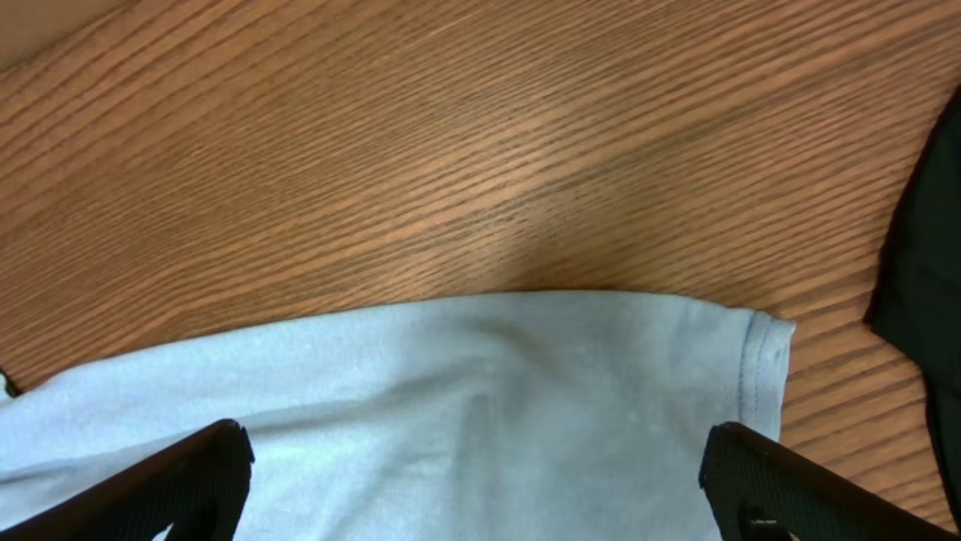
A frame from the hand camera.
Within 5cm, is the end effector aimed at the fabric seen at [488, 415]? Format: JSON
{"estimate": false}
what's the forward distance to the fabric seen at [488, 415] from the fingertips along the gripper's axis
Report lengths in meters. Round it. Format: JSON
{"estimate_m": 0.11}
